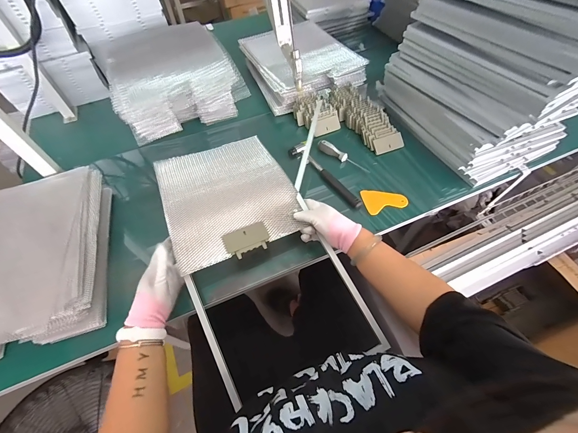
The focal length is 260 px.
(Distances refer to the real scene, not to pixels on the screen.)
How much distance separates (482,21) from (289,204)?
1.637 ft

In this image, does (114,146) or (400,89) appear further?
(114,146)

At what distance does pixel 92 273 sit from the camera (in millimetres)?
485

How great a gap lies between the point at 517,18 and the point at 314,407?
0.681 metres

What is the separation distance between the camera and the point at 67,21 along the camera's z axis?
0.726 m

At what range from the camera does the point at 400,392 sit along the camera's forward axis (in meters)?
0.276

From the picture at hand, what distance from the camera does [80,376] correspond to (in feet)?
2.744

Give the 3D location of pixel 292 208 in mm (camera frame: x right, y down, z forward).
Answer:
(6, -16, 556)

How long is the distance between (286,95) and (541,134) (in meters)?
0.635

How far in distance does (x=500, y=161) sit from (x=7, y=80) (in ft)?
4.299

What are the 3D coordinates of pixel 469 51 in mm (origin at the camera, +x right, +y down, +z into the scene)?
(362, -331, 542)

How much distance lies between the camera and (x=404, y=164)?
79.7 centimetres

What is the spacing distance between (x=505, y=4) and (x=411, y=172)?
0.394 metres

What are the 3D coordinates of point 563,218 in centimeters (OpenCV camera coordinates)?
(78.3, 0.6, 78.1)

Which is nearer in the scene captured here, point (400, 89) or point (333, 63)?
point (400, 89)

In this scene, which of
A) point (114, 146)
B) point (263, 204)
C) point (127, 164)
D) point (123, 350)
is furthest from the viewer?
point (127, 164)

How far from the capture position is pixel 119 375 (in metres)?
0.369

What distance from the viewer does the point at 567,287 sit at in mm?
871

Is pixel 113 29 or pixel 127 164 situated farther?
pixel 127 164

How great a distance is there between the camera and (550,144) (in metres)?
0.664

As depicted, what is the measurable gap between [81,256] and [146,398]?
289 mm

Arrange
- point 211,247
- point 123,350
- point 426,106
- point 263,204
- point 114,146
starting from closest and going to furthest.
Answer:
point 123,350, point 211,247, point 263,204, point 426,106, point 114,146

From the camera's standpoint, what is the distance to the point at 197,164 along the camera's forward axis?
648 millimetres
